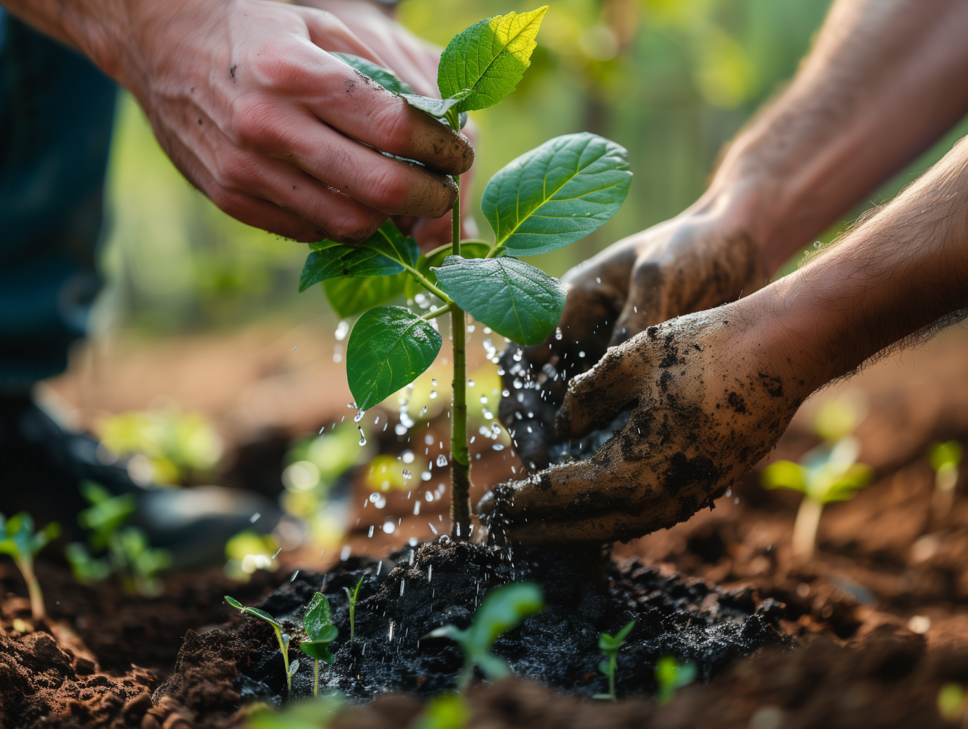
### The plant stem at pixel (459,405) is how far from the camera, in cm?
approximately 36.8 cm

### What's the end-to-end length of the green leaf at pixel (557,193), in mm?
approximately 73 mm

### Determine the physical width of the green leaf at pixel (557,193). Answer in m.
approximately 0.048 m

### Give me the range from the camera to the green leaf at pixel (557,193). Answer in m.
approximately 0.355 m

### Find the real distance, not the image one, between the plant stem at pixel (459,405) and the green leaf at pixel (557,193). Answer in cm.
approximately 11.2 cm

